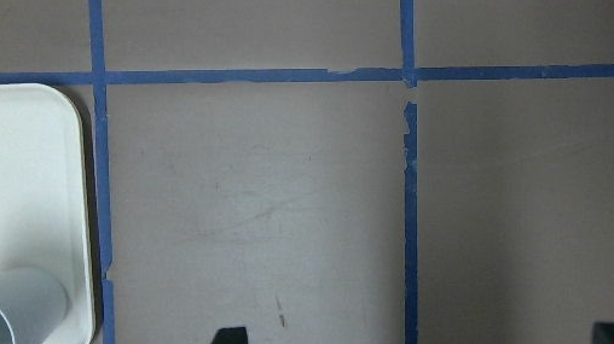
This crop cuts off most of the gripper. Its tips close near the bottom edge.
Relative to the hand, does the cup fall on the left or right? Left
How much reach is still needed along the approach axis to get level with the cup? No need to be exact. 23 centimetres
